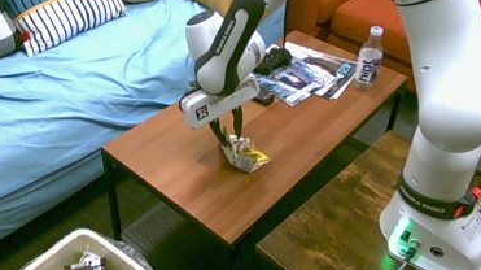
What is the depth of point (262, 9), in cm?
91.8
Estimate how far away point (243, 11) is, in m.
0.933
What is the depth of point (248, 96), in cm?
125.1
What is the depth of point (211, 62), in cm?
101.3
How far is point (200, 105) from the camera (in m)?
1.193
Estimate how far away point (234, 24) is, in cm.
95.1
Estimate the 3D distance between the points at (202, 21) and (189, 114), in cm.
22.3
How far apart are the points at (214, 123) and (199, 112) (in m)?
0.065
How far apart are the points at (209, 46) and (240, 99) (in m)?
0.190
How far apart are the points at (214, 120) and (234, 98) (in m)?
0.070
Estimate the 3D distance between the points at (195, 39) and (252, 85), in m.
0.213
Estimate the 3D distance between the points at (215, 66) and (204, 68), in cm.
2.9
